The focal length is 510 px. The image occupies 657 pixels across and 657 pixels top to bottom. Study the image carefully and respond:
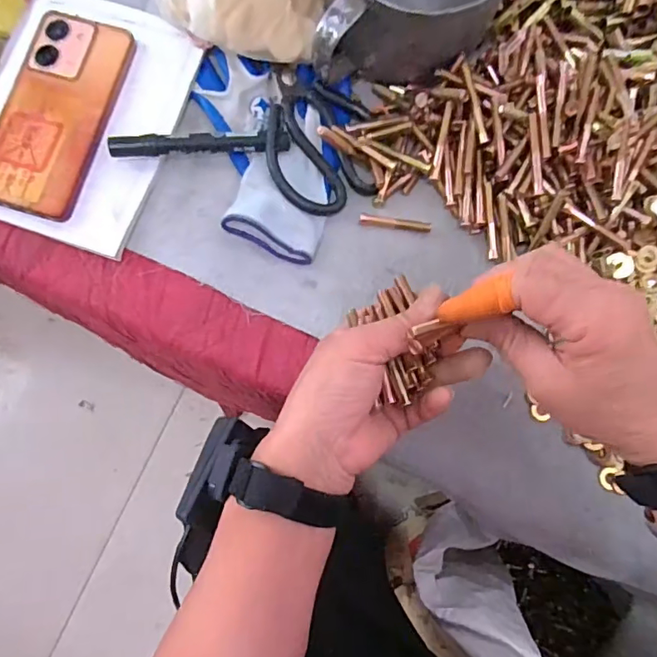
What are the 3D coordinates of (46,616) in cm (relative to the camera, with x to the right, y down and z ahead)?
(-41.3, 42.4, 69.3)

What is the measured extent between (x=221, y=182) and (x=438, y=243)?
0.178m

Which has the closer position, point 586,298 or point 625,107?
point 586,298

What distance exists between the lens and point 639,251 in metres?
0.397

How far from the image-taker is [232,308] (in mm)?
398

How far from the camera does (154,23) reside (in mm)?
444

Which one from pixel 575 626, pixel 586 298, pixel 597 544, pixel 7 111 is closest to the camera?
pixel 586 298

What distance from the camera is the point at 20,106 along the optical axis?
41.6 centimetres

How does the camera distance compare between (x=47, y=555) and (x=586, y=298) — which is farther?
(x=47, y=555)

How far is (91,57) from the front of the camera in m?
0.431

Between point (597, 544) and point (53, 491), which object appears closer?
point (597, 544)

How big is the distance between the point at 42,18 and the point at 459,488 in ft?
1.595

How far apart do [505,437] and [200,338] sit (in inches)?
9.44

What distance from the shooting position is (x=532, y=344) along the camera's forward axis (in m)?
0.287

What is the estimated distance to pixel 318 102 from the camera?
16.53 inches

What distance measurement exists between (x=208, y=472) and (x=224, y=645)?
98 mm

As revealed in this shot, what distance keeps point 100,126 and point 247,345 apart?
204mm

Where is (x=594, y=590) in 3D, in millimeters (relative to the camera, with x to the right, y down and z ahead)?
(334, 332, 613)

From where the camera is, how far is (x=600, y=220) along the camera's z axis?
40.2cm

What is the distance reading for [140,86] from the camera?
431 mm

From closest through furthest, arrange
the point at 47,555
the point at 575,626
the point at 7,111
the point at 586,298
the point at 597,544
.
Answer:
the point at 586,298 < the point at 597,544 < the point at 7,111 < the point at 575,626 < the point at 47,555

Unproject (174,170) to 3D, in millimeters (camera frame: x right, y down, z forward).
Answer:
(-122, -120, 423)

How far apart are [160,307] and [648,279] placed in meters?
0.363
